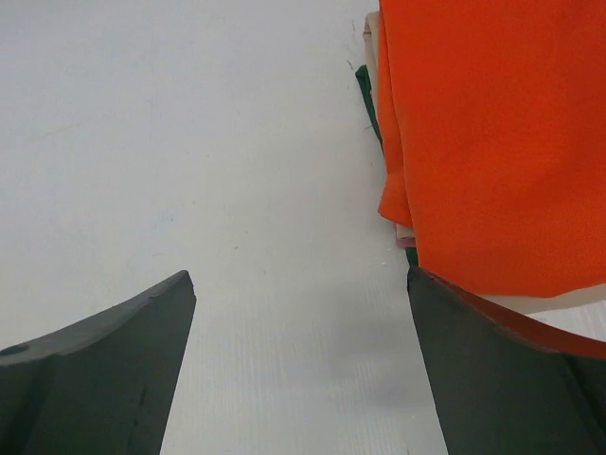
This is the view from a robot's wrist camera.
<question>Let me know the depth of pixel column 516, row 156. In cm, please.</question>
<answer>Around 19.1 centimeters</answer>
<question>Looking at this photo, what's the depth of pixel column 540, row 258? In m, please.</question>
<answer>Around 0.181 meters</answer>
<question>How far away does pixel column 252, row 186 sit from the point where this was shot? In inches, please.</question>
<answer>Around 13.3 inches</answer>
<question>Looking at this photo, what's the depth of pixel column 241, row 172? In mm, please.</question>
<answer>Around 345 millimeters</answer>
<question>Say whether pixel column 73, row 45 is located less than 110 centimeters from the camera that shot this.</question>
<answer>Yep</answer>
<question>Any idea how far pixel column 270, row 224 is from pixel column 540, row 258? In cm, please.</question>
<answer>Around 20.5 centimeters</answer>
